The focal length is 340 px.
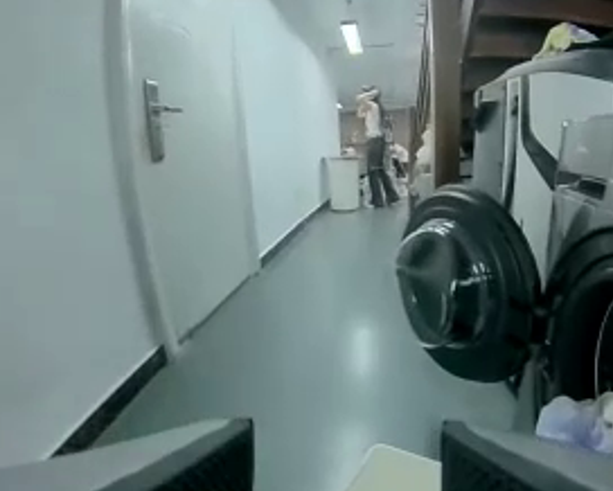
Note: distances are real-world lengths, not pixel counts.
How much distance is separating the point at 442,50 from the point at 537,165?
1209 mm

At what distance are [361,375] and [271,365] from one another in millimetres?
360

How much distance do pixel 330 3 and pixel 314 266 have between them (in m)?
3.16

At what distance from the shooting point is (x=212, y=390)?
117.1cm

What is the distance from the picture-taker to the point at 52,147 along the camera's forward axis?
87.3cm

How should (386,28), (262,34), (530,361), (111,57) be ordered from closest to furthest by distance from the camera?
(530,361) < (111,57) < (262,34) < (386,28)

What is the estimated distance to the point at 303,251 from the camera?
283.8cm

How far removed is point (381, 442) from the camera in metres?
0.87

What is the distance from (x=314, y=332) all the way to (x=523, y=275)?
1.11 m

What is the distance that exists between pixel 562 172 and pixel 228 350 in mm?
1363

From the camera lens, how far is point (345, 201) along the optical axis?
15.337ft

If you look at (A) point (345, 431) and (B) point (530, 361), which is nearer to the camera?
(B) point (530, 361)

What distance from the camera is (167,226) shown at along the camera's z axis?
1443 millimetres

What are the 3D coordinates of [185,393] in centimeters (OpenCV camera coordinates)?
(-45.1, 53.5, 116.6)

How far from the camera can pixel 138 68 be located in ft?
3.97

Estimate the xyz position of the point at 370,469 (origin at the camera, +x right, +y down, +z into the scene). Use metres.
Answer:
(0.137, 0.507, 0.670)

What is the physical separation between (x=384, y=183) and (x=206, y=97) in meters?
3.25

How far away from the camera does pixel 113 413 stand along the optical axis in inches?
40.09

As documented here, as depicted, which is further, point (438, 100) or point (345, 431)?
point (438, 100)

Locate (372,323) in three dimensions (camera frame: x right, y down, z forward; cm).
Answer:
(31.7, 37.5, 158.6)

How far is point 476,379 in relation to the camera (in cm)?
72.8

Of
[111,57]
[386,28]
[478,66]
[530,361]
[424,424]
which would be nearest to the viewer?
[530,361]

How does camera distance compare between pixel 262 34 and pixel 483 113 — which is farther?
pixel 262 34
